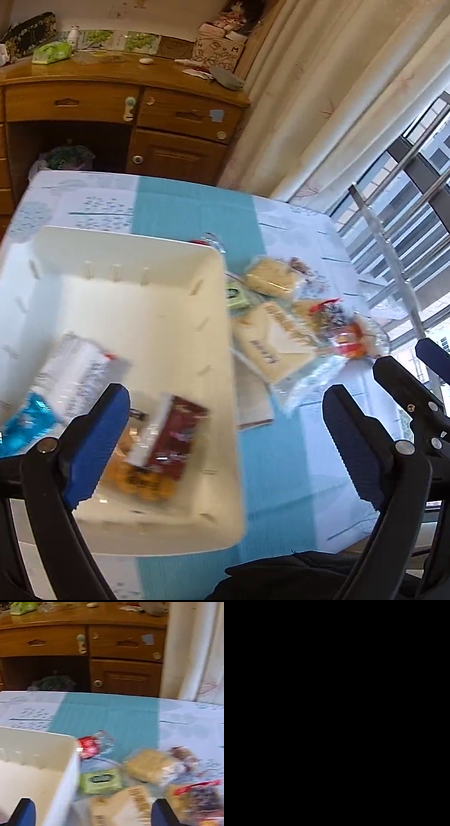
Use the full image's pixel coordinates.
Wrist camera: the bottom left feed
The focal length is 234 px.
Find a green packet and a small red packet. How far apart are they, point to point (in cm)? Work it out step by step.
Green packet: at (100, 780), depth ≈ 37.0 cm
Small red packet: at (90, 744), depth ≈ 40.9 cm
Gap across the image ≈ 6.0 cm
Depth gap = 40.9 - 37.0 = 3.9 cm
Straight-line distance = √(gap across the image² + depth gap²) = √(6.0² + 3.9²) = 7.2 cm
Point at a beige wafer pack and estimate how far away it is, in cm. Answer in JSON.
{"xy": [123, 818], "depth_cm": 28.7}
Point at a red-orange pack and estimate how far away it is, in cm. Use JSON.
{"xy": [211, 811], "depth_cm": 28.2}
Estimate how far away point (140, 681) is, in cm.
100.5
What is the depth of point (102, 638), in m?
0.907
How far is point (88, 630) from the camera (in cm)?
89.5
